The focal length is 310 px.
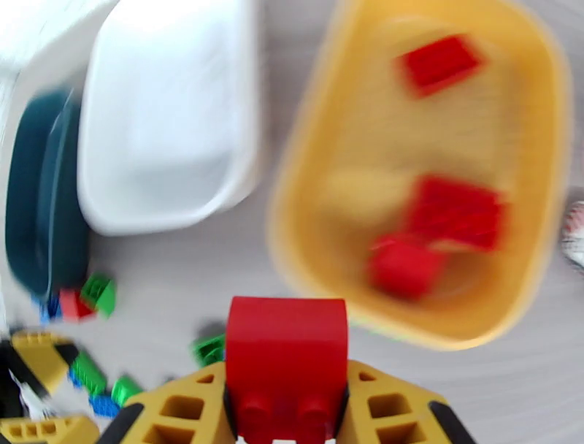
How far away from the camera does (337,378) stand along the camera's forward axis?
66mm

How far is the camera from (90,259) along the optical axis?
0.296 meters

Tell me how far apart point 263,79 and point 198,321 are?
217 mm

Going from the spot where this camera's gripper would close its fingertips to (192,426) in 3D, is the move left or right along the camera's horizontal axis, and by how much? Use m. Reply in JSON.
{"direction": "left", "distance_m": 0.024}

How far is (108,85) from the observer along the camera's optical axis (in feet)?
0.753

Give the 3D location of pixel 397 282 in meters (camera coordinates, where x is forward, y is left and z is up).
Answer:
(0.185, -0.068, -0.037)

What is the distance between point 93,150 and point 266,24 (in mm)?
190

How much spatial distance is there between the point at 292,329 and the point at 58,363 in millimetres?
228

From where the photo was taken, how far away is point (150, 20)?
0.814ft

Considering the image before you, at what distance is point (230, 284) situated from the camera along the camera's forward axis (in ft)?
0.813

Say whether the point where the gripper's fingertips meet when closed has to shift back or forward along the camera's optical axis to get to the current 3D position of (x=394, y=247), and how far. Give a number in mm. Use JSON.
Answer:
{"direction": "forward", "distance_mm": 93}

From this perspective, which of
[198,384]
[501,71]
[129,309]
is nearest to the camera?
[198,384]

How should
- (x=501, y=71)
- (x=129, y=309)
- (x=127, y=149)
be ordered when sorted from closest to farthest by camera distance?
(x=501, y=71)
(x=127, y=149)
(x=129, y=309)

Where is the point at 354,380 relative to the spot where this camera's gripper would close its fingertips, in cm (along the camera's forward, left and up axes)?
(-1.4, -1.5, 0.6)

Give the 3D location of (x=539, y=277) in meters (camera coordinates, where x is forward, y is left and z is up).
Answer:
(0.181, -0.202, -0.043)

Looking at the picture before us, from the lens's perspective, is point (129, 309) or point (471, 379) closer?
point (471, 379)

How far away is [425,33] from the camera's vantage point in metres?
0.195

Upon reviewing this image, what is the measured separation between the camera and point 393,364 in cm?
21.4

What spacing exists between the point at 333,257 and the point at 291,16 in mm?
213

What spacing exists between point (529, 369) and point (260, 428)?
25.8cm

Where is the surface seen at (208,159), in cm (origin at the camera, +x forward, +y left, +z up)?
(24.8, 6.8, 5.5)

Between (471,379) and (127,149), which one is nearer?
(471,379)

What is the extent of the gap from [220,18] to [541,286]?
0.375 meters

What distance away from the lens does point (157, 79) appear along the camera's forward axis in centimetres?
26.1

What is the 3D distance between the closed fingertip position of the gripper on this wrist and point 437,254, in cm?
12.9

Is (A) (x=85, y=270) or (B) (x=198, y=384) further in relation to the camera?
(A) (x=85, y=270)

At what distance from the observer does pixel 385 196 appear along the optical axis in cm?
21.2
